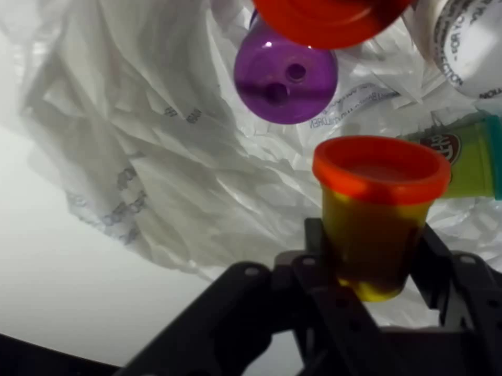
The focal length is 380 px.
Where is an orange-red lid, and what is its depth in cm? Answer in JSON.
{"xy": [384, 170], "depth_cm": 15.4}
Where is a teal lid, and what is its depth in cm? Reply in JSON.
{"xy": [495, 129], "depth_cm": 22.4}
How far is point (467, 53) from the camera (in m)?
0.12
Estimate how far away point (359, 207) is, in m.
0.13
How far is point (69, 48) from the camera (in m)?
0.13
